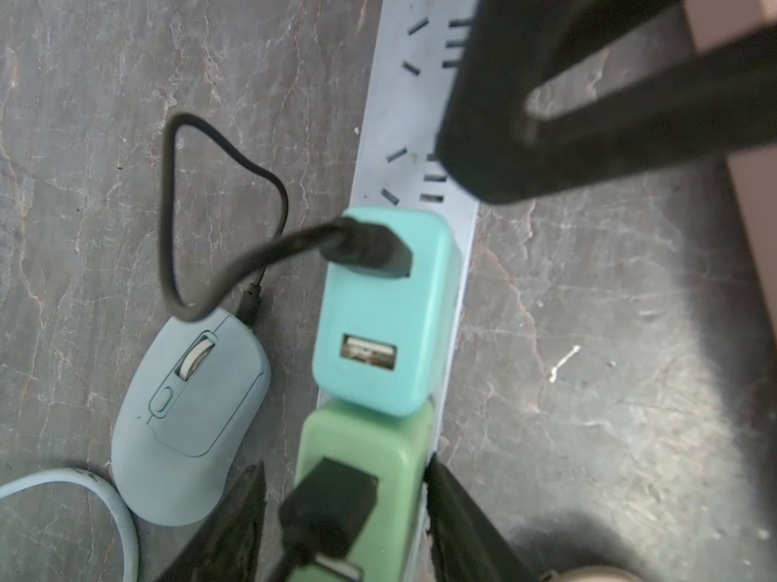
**If the teal charger @ (x=385, y=313) gets picked up only if it is not closer to the camera than the pale blue wireless mouse @ (x=189, y=423), does the teal charger @ (x=385, y=313) get picked up?**
no

**To focus on the teal charger @ (x=385, y=313) instead of the pale blue wireless mouse @ (x=189, y=423), should a photographer set the lens farther or nearer?**
nearer

**With pixel x growing to the right, is the x of the teal charger @ (x=385, y=313) minus the x of the pale blue wireless mouse @ (x=189, y=423) negative or positive?**
positive

**Moving the pale blue wireless mouse @ (x=189, y=423) which way, left or right, would make it less off-centre in the picture?**
right

